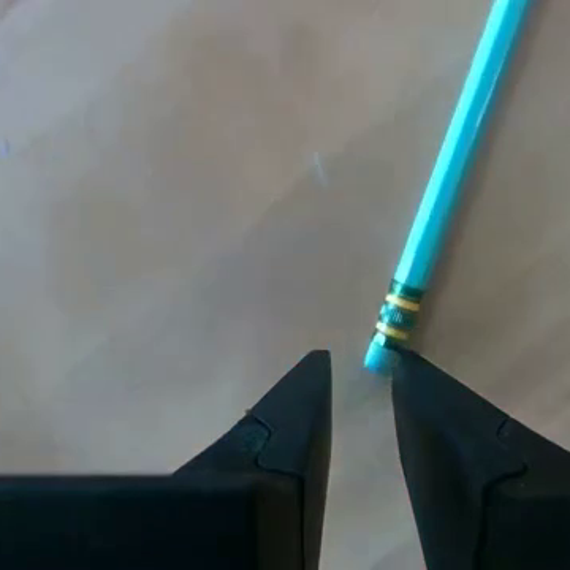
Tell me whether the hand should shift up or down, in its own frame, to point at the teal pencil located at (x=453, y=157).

Up.

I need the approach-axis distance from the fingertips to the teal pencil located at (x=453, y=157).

About 0.3 inches.

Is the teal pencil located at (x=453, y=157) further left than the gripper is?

no

